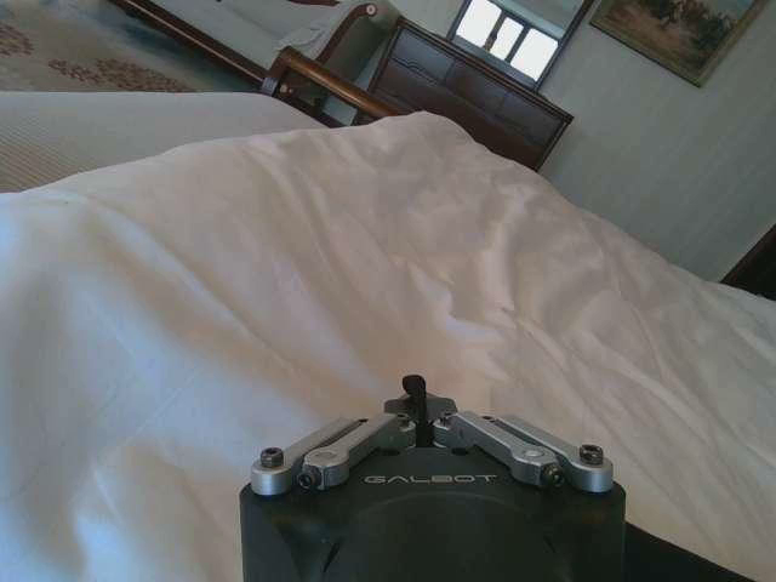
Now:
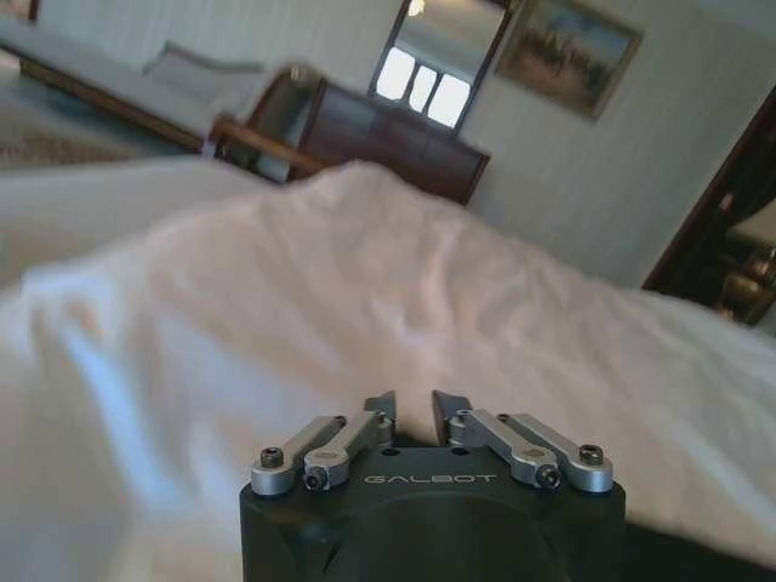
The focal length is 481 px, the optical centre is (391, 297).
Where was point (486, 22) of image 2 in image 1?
out of view
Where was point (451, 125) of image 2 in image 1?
[534, 78]
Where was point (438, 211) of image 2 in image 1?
[508, 173]
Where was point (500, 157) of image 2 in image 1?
[583, 119]
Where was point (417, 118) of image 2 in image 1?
[498, 66]
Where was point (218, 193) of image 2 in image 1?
[272, 131]
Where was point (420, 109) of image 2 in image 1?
[502, 58]
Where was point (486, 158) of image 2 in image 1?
[568, 119]
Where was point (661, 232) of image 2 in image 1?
[757, 220]
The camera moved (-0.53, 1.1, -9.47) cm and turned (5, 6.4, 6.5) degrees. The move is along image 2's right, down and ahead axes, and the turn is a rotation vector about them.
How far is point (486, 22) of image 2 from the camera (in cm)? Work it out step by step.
Same point in image 1: out of view, so can't triangulate
Depth ≈ 311.6 cm
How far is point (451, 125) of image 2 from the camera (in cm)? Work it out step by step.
Same point in image 1: (534, 78)
Lens distortion: small
Without the rotation = (534, 78) rotated by (-5, -6.4, -6.5) degrees = (452, 120)
Disparity in y = 120 − 125 = -5 px, too small to triangulate
Depth ≈ 331.9 cm
